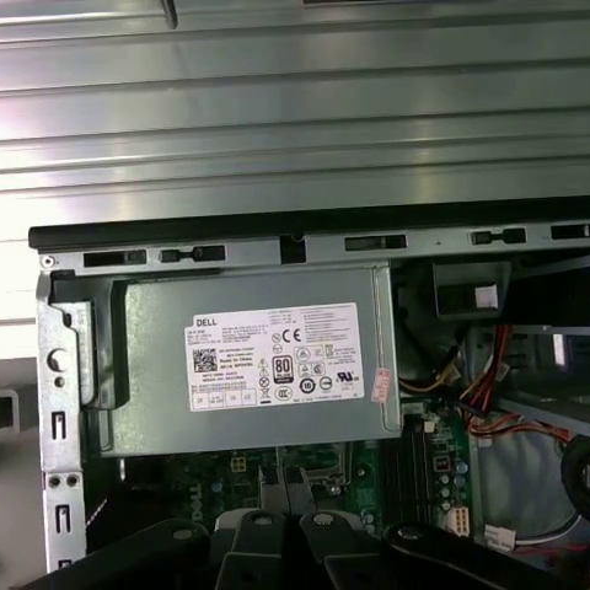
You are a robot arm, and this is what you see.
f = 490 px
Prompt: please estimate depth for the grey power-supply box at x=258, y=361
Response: 21.5 cm

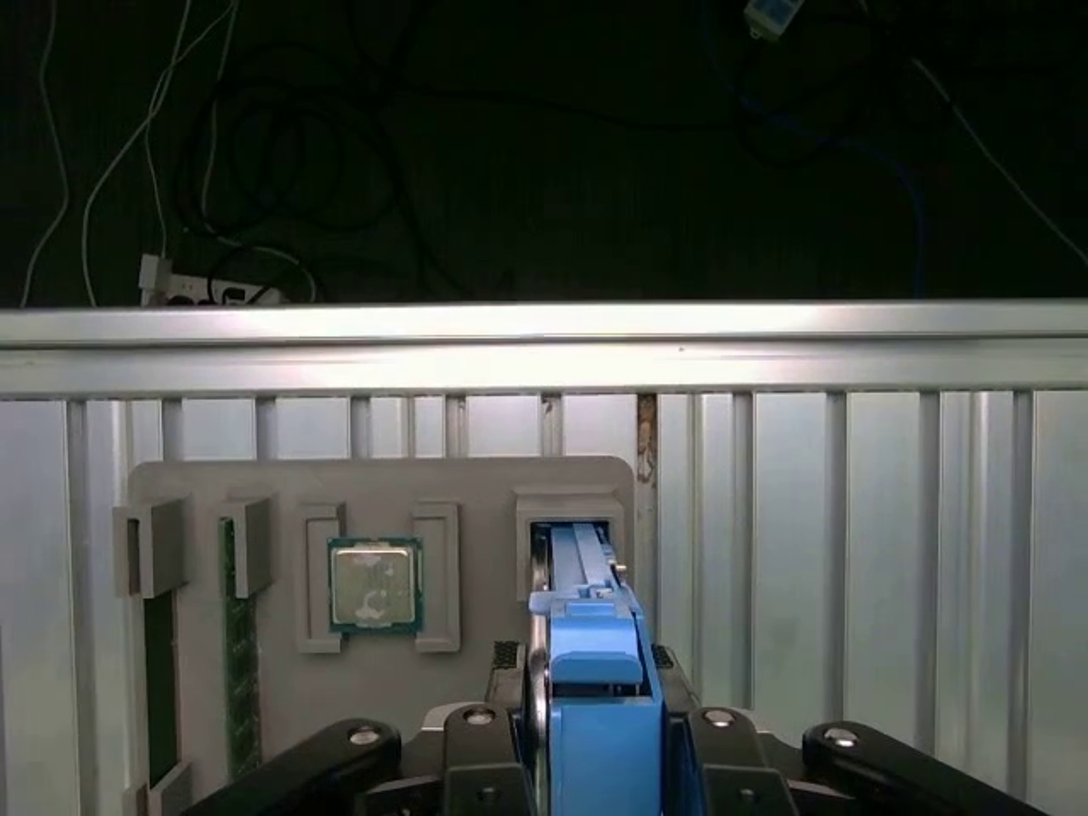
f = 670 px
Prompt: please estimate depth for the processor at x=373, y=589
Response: 26.1 cm

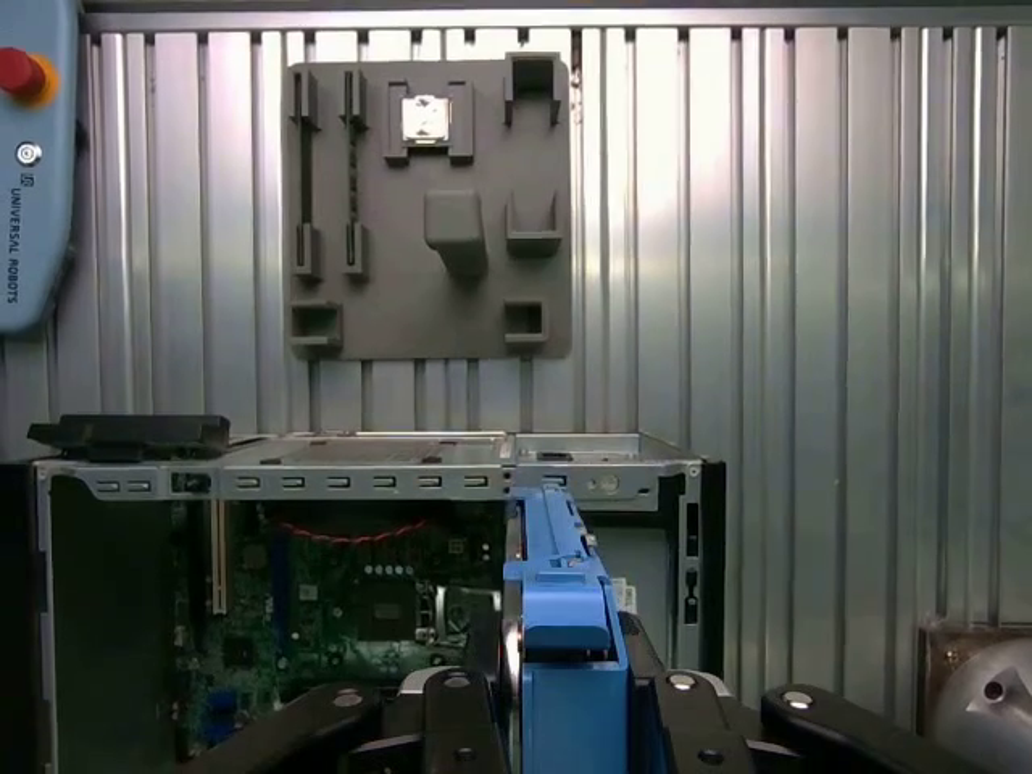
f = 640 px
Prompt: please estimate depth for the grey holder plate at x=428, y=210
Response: 33.1 cm

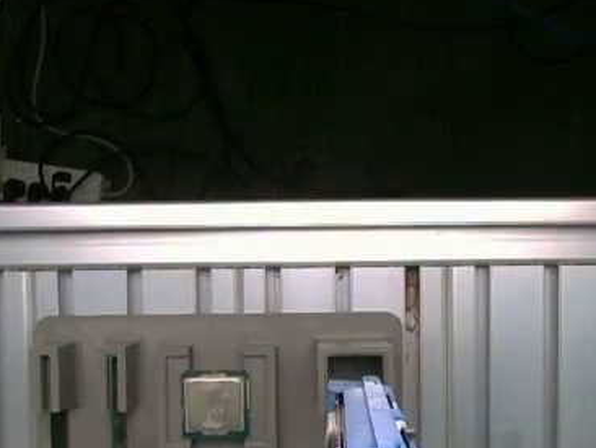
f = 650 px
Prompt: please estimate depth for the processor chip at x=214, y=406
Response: 35.0 cm

